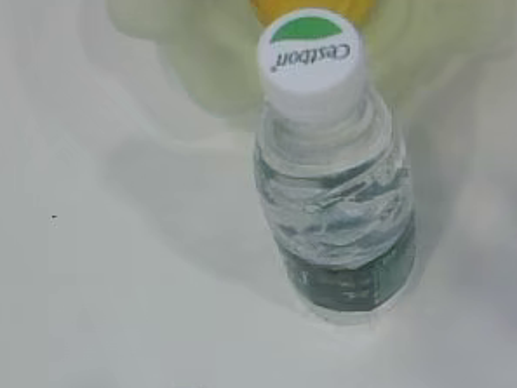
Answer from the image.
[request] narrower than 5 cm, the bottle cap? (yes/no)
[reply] yes
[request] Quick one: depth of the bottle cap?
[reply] approx. 24.9 cm
